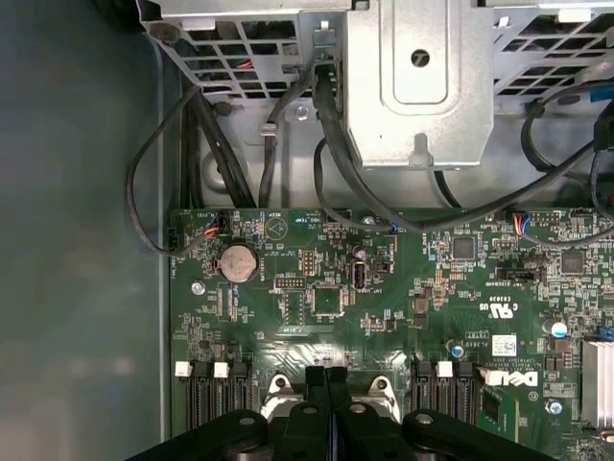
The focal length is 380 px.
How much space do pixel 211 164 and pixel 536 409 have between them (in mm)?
228

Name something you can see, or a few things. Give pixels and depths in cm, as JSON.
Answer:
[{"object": "green motherboard", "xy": [384, 317], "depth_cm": 20.8}]

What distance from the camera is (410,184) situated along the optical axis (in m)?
0.221

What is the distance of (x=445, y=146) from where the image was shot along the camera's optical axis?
12.6 cm

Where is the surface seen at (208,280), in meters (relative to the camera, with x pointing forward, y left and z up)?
(0.213, 0.054, -0.026)

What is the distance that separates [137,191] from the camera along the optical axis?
0.181 meters

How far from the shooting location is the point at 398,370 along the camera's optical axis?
0.208 meters

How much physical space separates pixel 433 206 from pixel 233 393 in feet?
0.504

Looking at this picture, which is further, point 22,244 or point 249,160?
point 249,160

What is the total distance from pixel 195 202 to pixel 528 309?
0.196 m

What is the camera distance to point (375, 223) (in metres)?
0.208

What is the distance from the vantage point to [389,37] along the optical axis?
12.6 centimetres

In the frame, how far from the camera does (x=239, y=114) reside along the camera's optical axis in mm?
229

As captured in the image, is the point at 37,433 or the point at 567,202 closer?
the point at 37,433

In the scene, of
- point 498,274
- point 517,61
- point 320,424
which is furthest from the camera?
point 498,274

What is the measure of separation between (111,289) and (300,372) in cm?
10.8

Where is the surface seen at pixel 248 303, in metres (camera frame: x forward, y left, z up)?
(0.212, 0.031, -0.038)

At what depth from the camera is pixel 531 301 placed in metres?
0.204
